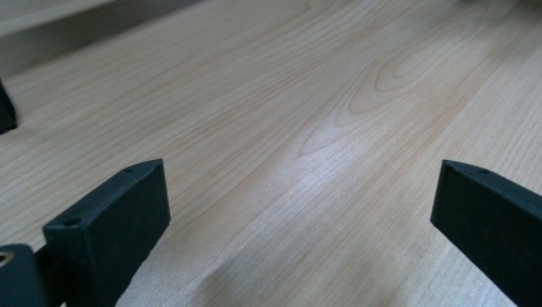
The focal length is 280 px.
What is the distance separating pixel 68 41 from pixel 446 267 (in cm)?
25.2

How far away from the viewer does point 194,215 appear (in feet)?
0.33

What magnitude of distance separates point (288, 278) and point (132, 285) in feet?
0.16

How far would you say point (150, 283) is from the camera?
0.281 ft

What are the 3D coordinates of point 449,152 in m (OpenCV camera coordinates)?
(0.075, 0.000, 0.117)

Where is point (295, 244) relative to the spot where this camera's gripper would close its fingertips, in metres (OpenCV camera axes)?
(-0.001, 0.023, -0.021)

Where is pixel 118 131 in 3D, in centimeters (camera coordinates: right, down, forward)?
(-7.2, -1.1, 13.1)

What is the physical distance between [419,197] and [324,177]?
36mm

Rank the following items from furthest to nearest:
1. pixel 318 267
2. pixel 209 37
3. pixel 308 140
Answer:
1. pixel 209 37
2. pixel 308 140
3. pixel 318 267

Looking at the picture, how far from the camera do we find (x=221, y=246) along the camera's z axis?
93mm

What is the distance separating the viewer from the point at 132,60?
0.17 m

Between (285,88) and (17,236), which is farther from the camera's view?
(285,88)

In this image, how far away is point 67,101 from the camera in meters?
0.15

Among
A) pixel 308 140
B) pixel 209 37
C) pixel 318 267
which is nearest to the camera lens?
pixel 318 267

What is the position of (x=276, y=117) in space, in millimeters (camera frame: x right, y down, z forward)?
(3, -18, 134)

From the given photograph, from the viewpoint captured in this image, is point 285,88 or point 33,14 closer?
point 285,88

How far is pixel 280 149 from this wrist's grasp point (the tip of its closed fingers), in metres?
0.01

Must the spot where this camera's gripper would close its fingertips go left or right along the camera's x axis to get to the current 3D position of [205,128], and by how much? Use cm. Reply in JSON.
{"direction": "left", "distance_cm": 4.1}

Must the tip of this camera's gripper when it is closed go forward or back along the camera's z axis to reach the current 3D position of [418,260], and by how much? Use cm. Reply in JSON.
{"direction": "back", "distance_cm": 2.5}

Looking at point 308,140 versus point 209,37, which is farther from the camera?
point 209,37

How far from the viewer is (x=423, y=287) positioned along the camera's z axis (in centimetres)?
8.3

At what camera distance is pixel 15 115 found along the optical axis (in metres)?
0.14

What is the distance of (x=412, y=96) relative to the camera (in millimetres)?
142

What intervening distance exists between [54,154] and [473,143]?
0.605 ft

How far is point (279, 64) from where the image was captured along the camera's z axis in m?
0.17

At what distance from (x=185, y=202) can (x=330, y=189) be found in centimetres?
5.5

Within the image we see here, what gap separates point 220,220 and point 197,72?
0.324 ft
